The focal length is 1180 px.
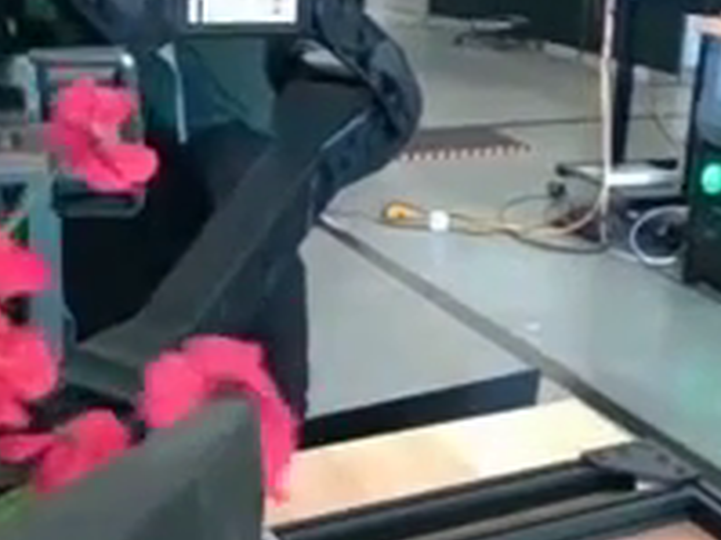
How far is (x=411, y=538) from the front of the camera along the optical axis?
2.442 ft

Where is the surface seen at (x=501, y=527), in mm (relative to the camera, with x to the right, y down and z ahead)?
(93, 165, 752)

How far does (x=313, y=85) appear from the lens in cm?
70.7

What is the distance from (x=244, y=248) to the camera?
2.151 feet

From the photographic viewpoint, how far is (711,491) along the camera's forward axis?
0.78 m

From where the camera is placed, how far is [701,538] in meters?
0.76

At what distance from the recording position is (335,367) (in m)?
3.01

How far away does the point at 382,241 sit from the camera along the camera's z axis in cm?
400.8

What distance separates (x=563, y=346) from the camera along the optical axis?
3200 millimetres

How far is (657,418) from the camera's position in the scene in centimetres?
280.6

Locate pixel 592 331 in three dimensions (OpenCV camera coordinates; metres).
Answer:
(0.671, 0.175, 3.326)

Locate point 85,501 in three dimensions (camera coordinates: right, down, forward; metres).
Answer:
(-0.019, 0.016, 0.084)
